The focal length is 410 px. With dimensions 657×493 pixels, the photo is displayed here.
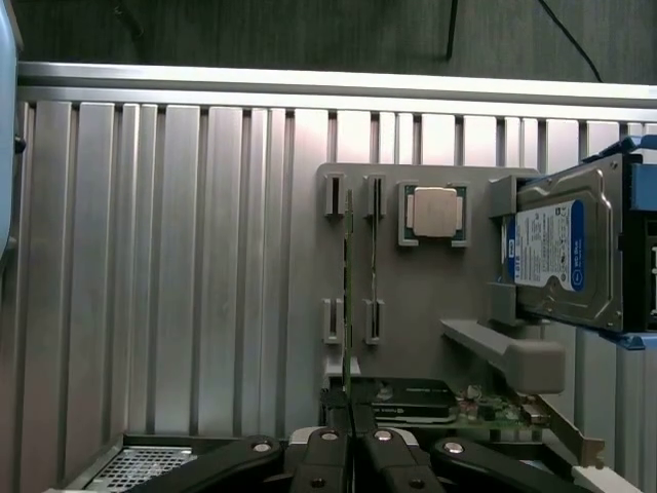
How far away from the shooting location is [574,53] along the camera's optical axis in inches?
50.41

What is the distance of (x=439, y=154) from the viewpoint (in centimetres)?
37.8

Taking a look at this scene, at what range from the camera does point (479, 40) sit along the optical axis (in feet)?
4.159

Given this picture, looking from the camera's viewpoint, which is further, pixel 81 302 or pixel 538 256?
pixel 81 302

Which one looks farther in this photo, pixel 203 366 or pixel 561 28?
pixel 561 28

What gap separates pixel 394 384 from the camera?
1.068ft

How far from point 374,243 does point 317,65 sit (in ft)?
3.461

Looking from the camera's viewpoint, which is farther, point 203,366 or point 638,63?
point 638,63

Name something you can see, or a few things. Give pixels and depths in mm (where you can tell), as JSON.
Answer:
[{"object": "thin ram", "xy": [347, 297]}, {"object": "grey tray", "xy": [432, 297], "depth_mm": 367}]

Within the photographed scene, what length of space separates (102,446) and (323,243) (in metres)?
0.272

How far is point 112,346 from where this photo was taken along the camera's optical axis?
0.369 meters

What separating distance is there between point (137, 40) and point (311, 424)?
130.3 centimetres

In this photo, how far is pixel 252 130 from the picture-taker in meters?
0.376

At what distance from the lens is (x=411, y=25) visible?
125.9 centimetres

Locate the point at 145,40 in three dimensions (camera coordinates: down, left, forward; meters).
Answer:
(-0.644, 0.558, 1.223)

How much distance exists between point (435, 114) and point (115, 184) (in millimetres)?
307

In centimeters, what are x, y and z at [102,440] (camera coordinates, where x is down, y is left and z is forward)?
(17.1, 20.5, 36.3)

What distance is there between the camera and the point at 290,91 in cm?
38.0
